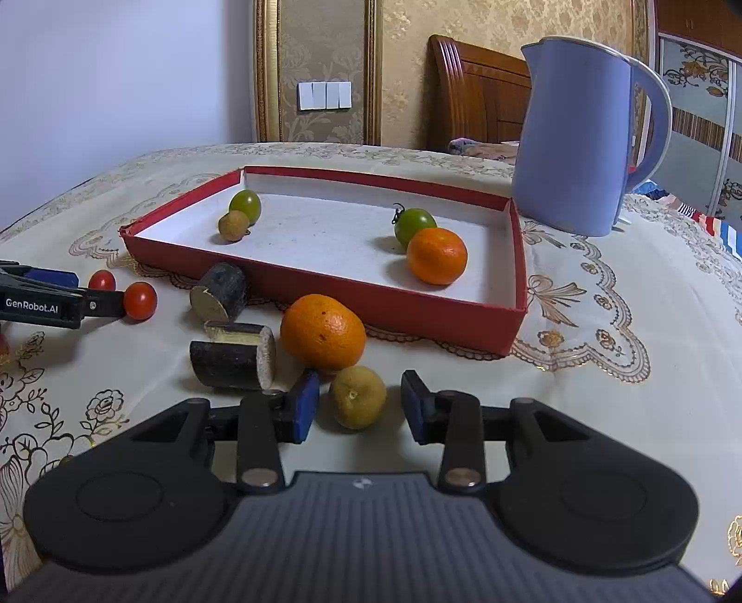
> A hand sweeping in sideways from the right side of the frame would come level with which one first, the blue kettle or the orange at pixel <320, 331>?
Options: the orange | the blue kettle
the blue kettle
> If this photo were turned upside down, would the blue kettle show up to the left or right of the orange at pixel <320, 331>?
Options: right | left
left
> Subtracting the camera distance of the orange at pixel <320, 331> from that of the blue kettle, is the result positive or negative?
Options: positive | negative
positive
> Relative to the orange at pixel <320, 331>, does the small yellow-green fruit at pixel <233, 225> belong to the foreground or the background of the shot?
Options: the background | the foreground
the background
